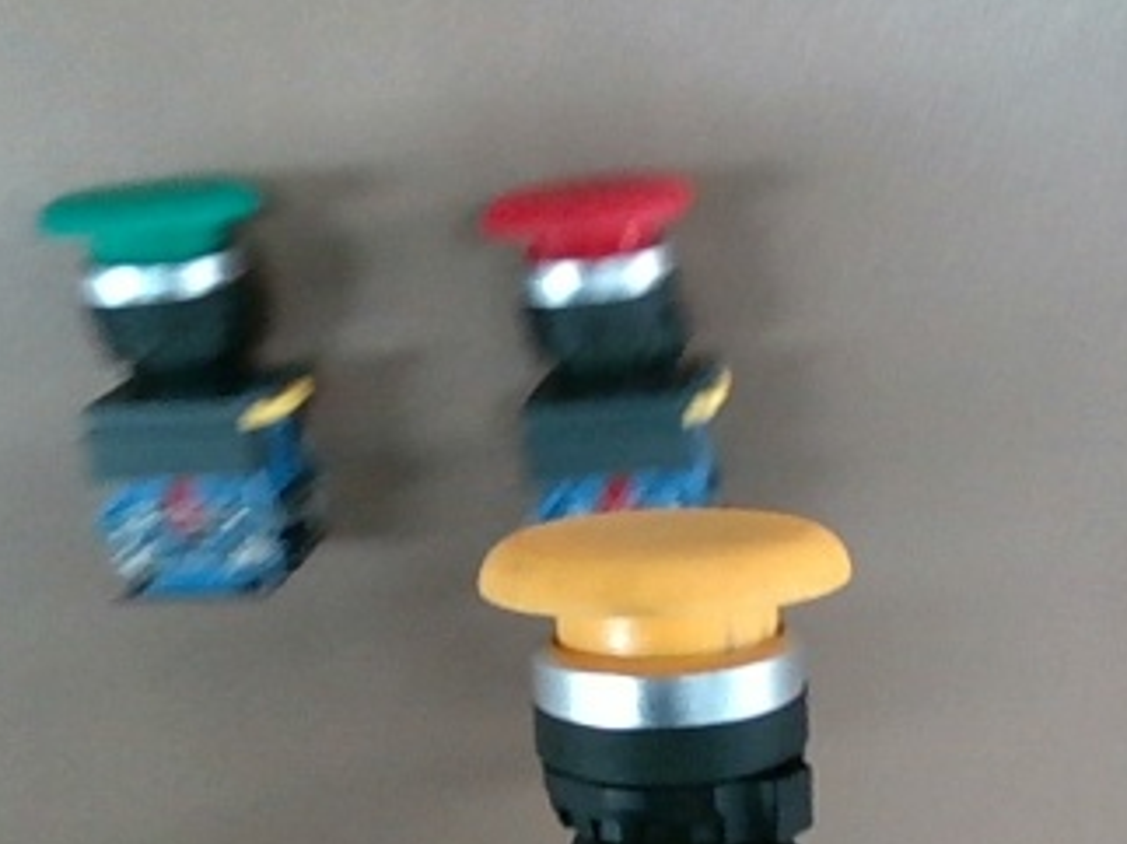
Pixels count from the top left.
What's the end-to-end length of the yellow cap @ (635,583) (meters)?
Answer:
Maybe 0.040 meters.
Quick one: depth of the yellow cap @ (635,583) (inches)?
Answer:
It's 5.5 inches away.
